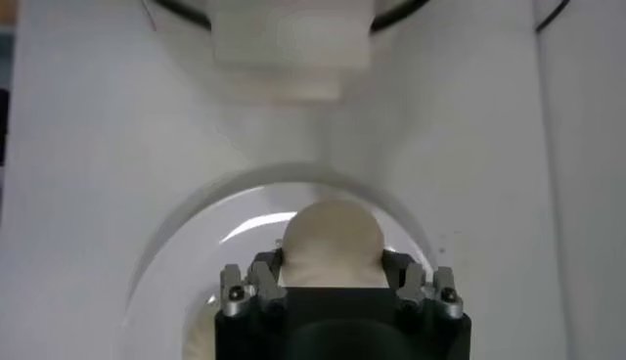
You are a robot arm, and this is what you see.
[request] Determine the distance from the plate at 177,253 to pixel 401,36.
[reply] 35.7 cm
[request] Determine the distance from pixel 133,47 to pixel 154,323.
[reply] 29.1 cm
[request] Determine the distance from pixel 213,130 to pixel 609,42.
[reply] 40.9 cm
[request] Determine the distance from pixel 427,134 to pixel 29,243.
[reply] 43.9 cm
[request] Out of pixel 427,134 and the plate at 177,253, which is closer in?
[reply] the plate at 177,253
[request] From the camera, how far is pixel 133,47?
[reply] 34.8 cm
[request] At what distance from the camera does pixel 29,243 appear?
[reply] 31.4 cm
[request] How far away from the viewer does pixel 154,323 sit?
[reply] 31.3 cm
